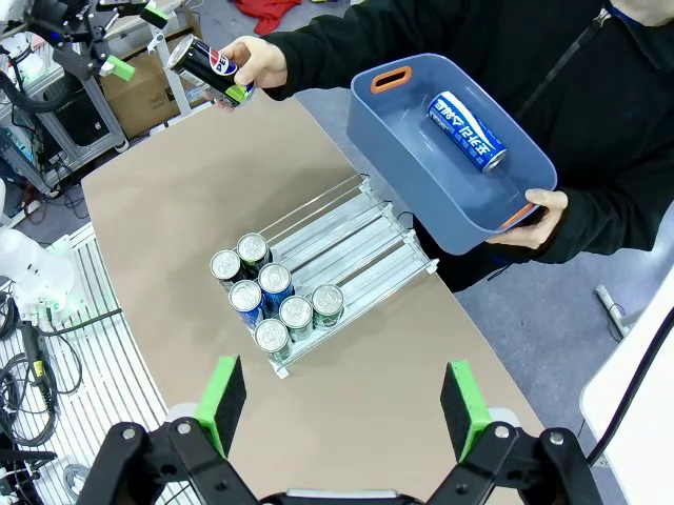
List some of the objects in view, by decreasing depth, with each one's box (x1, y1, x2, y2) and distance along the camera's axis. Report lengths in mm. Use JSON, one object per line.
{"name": "cardboard box", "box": [101, 23, 204, 139], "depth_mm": 1726}
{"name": "silver can rack", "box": [259, 175, 438, 378], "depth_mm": 771}
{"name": "black soda can", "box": [211, 249, 246, 291], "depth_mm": 608}
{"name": "blue soda can", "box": [258, 263, 294, 318], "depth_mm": 588}
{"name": "blue soda can", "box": [229, 280, 264, 330], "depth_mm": 576}
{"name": "blue soda can", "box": [428, 92, 507, 173], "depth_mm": 507}
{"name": "black soda can", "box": [166, 34, 255, 107], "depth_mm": 400}

